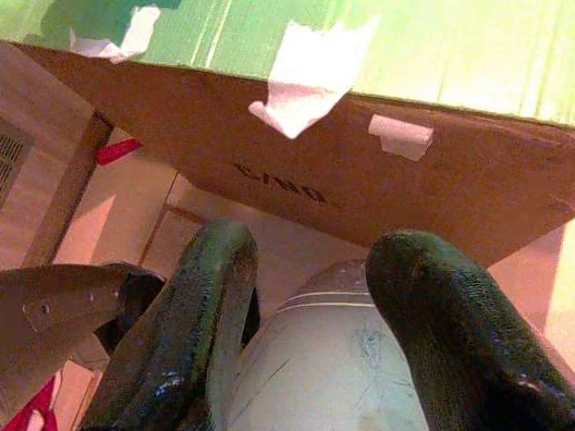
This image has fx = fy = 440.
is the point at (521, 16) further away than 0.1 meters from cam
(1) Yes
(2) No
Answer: 1
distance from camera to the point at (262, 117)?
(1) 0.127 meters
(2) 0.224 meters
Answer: 2
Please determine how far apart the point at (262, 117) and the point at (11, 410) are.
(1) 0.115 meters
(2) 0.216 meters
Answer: 2
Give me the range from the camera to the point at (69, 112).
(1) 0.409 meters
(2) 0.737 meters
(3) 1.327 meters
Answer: 2
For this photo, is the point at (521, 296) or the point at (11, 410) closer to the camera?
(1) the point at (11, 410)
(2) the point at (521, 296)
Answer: 1
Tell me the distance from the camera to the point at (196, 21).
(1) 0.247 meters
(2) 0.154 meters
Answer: 1
